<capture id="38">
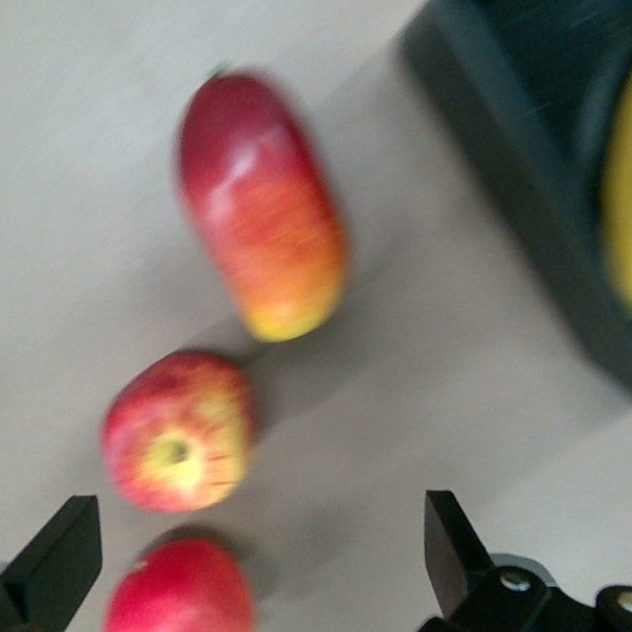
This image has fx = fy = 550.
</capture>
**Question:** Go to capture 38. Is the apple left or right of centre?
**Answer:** left

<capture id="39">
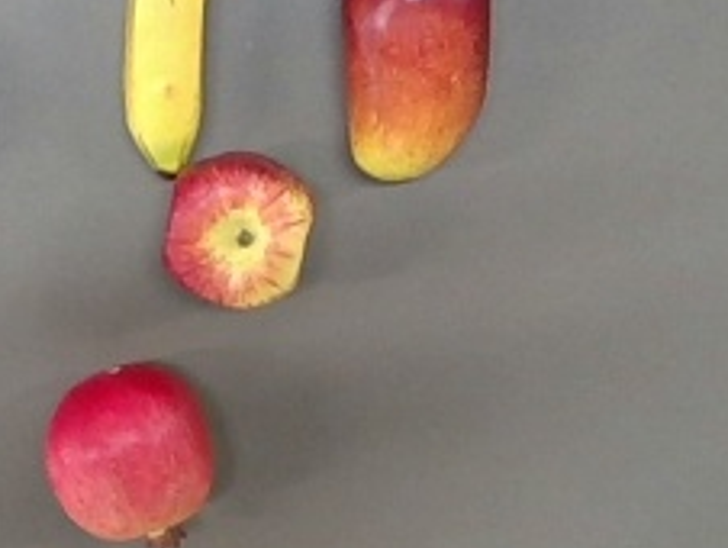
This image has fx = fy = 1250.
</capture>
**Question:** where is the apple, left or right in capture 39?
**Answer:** left

